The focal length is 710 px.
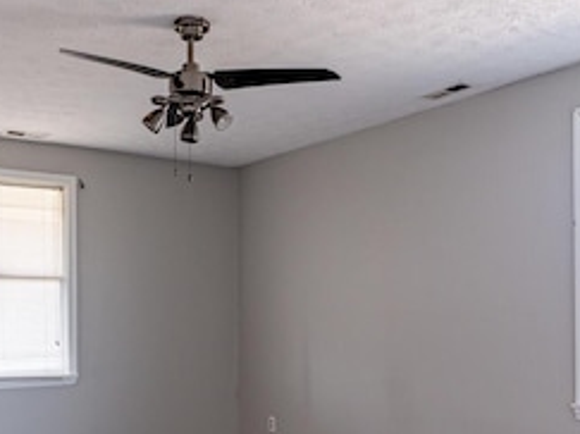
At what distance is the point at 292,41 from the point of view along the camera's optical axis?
346 centimetres

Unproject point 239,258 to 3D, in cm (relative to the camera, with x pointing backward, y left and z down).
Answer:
(-601, 44, 37)

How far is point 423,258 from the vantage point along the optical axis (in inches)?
178

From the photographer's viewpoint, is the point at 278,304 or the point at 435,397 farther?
the point at 278,304

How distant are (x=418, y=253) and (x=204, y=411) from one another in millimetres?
2268

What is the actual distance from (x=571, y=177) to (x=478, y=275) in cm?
72

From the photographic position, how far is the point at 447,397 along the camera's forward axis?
4.30 meters

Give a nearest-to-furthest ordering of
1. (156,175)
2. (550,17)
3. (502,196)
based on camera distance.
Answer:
1. (550,17)
2. (502,196)
3. (156,175)

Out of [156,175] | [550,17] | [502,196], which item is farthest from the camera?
[156,175]

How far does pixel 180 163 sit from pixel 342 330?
6.19ft

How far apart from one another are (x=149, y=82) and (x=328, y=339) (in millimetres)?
2271

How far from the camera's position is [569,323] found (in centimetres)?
377

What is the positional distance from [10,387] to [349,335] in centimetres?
239

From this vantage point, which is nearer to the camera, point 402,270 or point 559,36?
point 559,36

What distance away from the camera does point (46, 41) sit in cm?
327

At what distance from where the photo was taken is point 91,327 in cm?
510

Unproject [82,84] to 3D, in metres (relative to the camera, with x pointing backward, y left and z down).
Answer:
(-3.84, 1.12, -0.70)

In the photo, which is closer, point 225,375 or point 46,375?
point 46,375

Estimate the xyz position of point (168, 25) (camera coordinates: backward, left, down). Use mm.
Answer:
(-3171, 540, -811)

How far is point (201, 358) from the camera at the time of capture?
18.7 ft

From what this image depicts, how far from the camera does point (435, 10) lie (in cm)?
322

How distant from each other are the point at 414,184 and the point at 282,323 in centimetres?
158

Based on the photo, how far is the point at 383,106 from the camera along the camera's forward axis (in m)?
4.52
